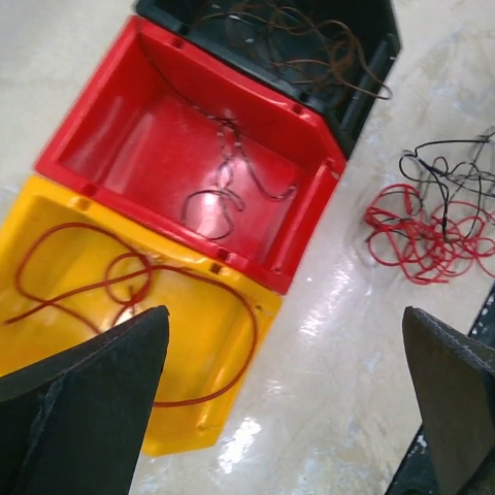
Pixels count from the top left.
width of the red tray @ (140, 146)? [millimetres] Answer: 119 millimetres
